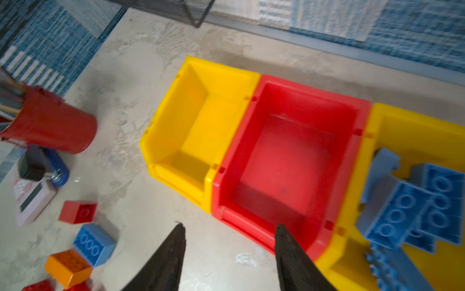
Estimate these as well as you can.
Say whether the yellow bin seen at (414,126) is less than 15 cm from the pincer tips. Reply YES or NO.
NO
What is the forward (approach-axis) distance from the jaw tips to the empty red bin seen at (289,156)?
The empty red bin seen at (289,156): 15.1 cm.
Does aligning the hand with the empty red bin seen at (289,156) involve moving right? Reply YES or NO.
YES
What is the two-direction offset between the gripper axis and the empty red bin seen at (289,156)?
Shift 8.9 cm right and 3.7 cm down.
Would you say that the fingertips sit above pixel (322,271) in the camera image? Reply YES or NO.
YES.
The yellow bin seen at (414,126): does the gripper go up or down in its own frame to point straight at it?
Go up.
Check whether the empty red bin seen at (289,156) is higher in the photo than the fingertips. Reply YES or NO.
YES.
